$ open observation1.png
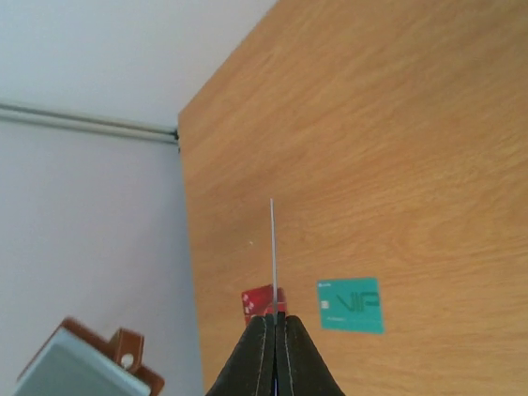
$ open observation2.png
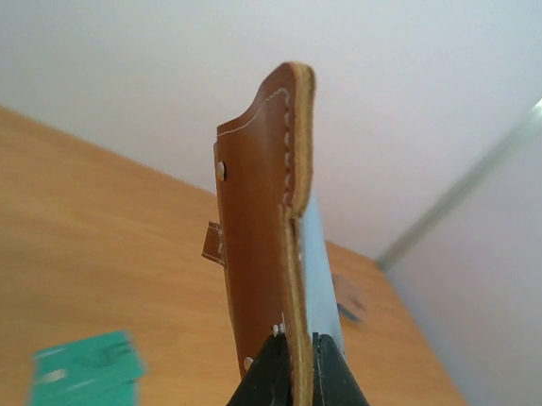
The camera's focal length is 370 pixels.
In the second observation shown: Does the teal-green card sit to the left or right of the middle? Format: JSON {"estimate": "left"}
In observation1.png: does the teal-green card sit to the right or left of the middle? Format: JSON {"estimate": "right"}
